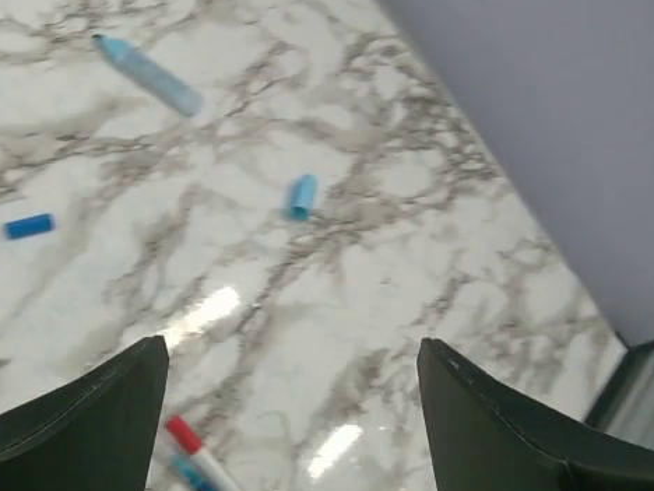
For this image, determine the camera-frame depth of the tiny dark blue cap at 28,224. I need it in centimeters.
38.8 cm
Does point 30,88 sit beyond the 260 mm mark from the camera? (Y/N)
Y
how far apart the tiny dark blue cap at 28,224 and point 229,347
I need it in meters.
0.172 m
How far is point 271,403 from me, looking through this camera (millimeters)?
429 mm
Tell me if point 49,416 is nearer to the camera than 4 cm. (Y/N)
N
